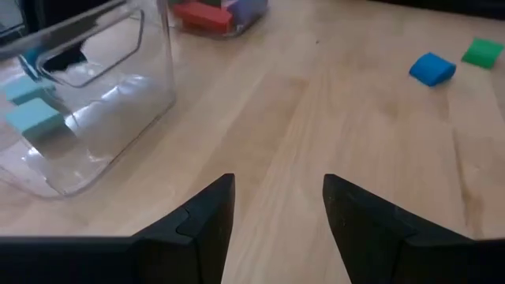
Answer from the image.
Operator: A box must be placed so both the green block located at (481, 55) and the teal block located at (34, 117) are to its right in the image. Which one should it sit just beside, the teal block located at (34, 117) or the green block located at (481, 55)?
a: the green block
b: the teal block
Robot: b
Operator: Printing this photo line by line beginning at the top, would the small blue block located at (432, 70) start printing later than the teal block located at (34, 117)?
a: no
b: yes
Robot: a
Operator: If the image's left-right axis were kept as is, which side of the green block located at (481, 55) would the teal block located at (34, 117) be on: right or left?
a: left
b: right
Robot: a
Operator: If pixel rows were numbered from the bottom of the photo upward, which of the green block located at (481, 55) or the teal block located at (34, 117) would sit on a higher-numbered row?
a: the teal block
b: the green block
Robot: b
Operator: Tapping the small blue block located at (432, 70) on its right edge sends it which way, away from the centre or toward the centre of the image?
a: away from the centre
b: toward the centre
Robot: b
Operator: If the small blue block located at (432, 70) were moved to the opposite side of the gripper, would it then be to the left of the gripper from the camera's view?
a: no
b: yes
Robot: b
